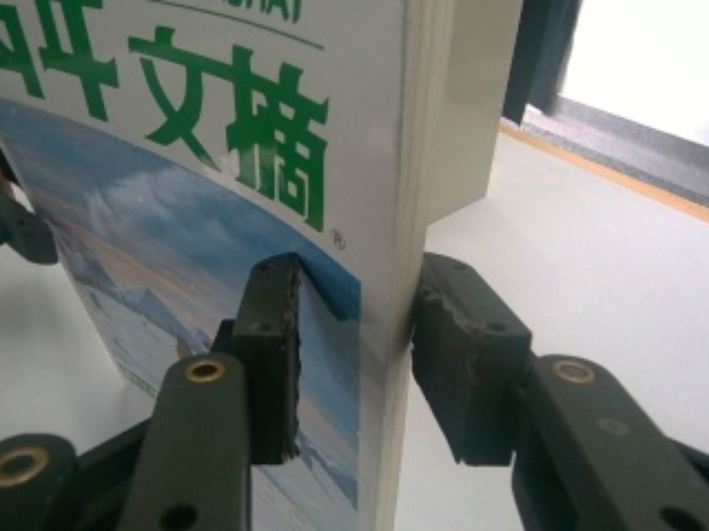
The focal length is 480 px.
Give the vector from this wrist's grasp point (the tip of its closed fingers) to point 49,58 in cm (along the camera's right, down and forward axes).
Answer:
(-8.4, -6.6, 1.3)

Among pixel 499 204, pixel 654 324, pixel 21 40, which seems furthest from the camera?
pixel 499 204

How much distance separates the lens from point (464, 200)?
0.41 metres

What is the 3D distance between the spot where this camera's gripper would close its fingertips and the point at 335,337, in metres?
0.01

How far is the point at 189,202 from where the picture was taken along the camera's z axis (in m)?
0.12

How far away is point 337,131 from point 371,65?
0.50 inches

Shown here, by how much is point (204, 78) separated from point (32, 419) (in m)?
0.28

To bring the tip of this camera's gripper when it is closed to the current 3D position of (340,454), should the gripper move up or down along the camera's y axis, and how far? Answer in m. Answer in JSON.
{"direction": "down", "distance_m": 0.047}

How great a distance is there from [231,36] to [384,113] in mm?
32

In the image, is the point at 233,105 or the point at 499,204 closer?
the point at 233,105

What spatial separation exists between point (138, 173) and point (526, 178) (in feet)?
1.27

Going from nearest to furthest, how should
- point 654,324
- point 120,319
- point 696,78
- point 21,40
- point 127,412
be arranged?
point 21,40 → point 120,319 → point 127,412 → point 654,324 → point 696,78

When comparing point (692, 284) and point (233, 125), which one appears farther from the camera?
point (692, 284)

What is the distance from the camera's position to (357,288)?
0.301 ft

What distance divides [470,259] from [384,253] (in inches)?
11.70

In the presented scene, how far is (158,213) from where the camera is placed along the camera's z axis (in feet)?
0.48

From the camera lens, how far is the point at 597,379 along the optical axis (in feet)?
0.24

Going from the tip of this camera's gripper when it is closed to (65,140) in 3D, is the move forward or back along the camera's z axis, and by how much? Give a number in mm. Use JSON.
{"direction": "forward", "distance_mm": 46}

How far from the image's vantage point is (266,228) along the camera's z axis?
10.3 centimetres

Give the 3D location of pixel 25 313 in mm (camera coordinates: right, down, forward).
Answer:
(-244, 35, 335)

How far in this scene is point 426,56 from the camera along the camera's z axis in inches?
2.61

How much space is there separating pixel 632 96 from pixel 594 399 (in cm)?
191.3

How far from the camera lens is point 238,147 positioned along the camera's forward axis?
9.4 centimetres

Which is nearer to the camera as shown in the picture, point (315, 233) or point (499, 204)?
point (315, 233)

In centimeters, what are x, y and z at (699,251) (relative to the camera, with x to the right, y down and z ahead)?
(25.2, -1.1, 37.4)

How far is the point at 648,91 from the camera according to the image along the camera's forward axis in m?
1.62

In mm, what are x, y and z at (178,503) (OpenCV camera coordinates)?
(-18, 24, 47)
